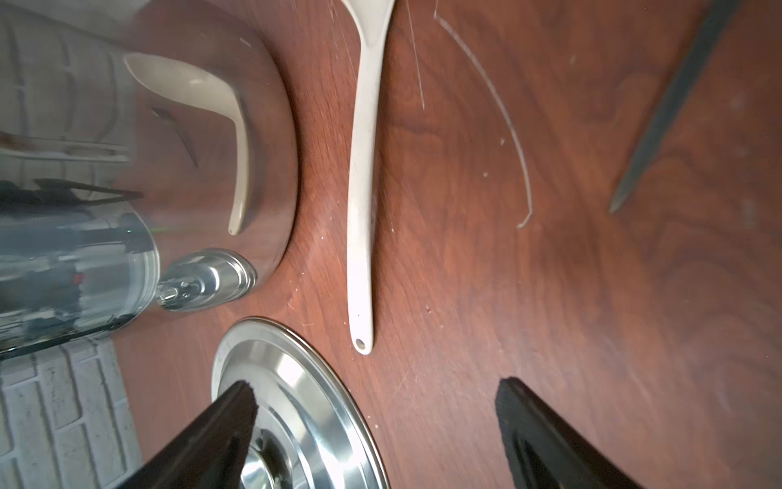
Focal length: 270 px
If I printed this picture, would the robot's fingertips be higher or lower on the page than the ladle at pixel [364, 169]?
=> The robot's fingertips are lower in the picture.
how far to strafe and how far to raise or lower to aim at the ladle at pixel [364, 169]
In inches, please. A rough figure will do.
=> Shift it 0 inches to the left and 2 inches up.
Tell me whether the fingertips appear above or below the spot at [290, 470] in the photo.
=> In the photo, the fingertips are above the spot at [290, 470].
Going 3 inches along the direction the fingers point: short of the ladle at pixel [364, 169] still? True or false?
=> true
